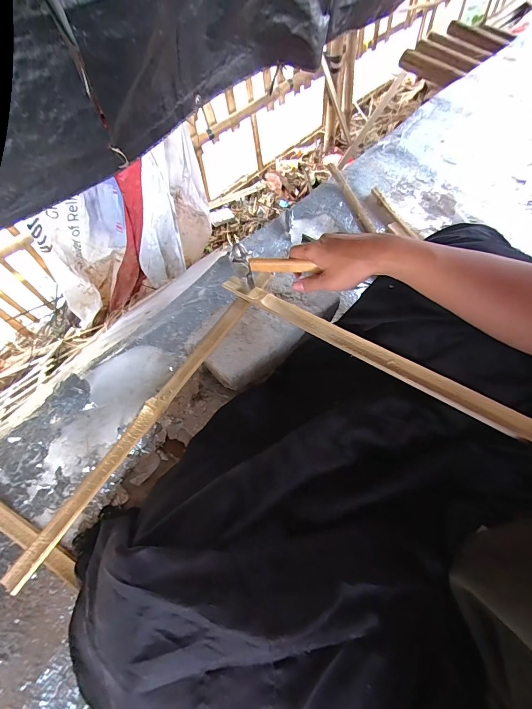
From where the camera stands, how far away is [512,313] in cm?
34.0

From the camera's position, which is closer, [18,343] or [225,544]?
[225,544]

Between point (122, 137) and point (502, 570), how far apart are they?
1.010 metres

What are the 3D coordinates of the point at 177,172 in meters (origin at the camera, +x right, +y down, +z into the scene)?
(-0.283, -0.583, 1.069)

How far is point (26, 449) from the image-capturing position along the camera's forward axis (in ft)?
1.694

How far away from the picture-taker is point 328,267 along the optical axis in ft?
1.373

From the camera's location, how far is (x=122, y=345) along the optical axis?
24.65 inches

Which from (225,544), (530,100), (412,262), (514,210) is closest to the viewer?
(225,544)

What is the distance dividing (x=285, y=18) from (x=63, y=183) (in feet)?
2.400

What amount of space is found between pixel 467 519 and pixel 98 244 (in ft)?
3.628

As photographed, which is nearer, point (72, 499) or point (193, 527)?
point (193, 527)

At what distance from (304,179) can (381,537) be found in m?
1.443

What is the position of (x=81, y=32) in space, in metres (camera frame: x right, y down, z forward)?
(-0.317, -0.553, 0.572)

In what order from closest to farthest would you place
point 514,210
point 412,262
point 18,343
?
point 412,262 < point 514,210 < point 18,343

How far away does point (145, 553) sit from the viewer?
0.266m

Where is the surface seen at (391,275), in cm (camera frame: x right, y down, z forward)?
(15.0, -9.4, 39.9)

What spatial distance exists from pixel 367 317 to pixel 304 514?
0.256m

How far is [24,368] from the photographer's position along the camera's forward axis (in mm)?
1210

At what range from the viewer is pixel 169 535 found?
29.1 centimetres

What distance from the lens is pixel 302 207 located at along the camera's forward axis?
2.489 ft

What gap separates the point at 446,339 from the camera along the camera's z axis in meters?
0.403

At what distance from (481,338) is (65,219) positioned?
990mm
